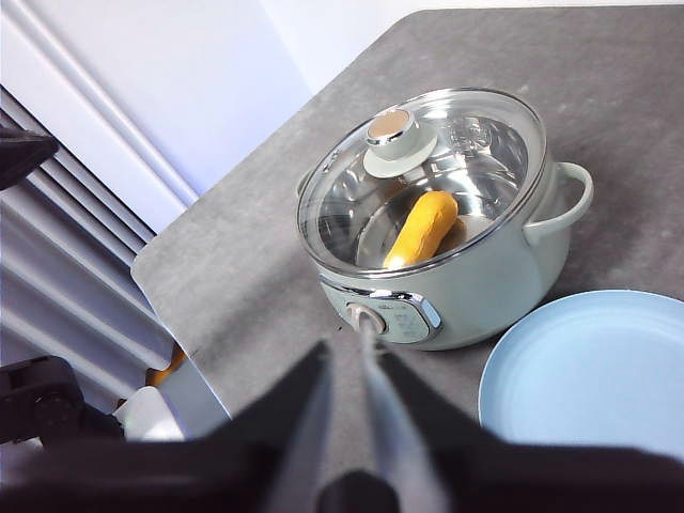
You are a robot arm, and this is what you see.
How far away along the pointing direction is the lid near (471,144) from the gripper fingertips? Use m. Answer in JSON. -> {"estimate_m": 0.356}
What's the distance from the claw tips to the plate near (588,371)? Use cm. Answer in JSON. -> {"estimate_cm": 32.5}
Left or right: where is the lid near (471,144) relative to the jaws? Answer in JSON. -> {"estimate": "right"}
